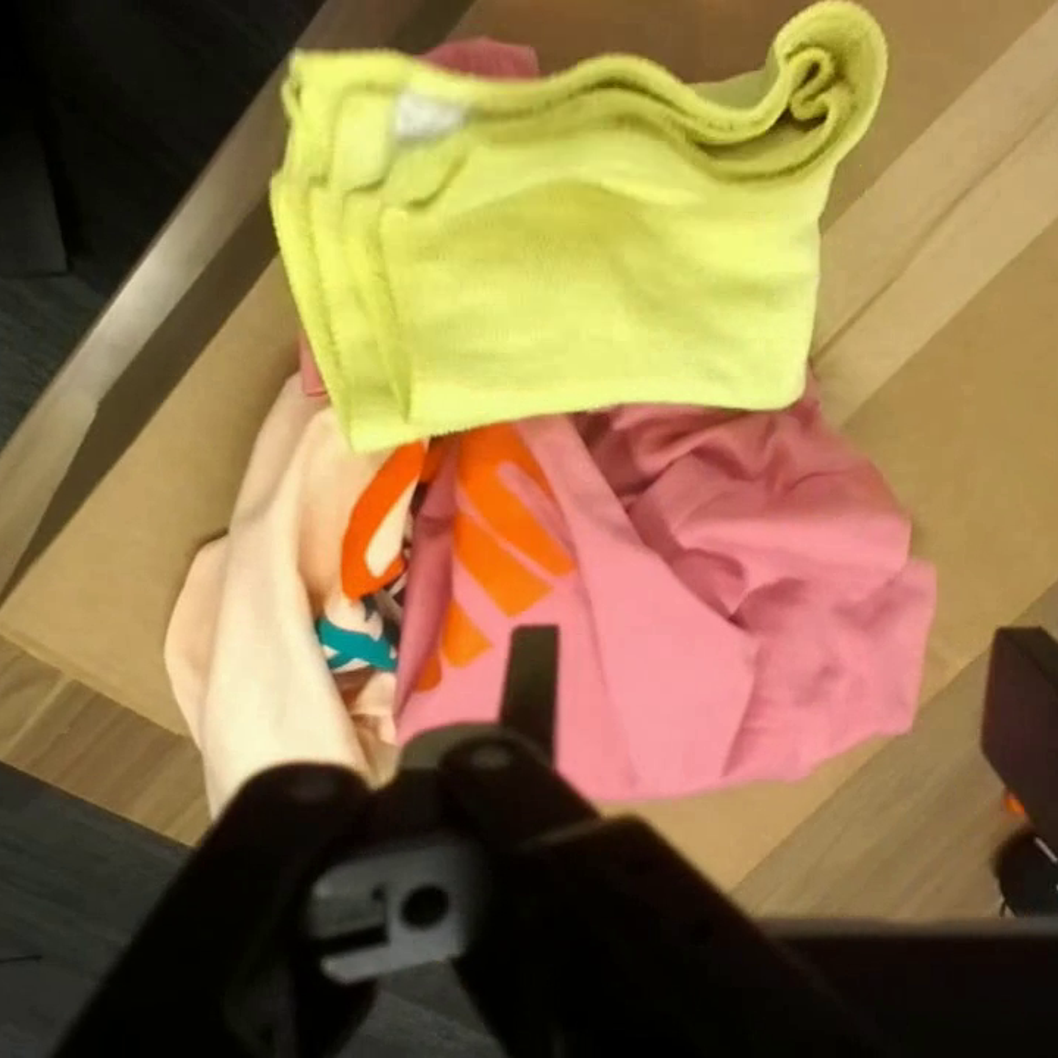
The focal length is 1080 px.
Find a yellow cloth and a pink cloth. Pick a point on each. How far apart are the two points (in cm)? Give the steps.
Yellow cloth: pixel (548, 232), depth ≈ 27.8 cm
Pink cloth: pixel (678, 531), depth ≈ 35.6 cm
Gap across the image ≈ 8.7 cm
Depth gap = 35.6 − 27.8 = 7.8 cm
Total distance = √(gap across the image² + depth gap²) = √(8.7² + 7.8²) = 11.7 cm
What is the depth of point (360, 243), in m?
0.273
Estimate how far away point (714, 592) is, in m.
0.358
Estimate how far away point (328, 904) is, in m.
0.103
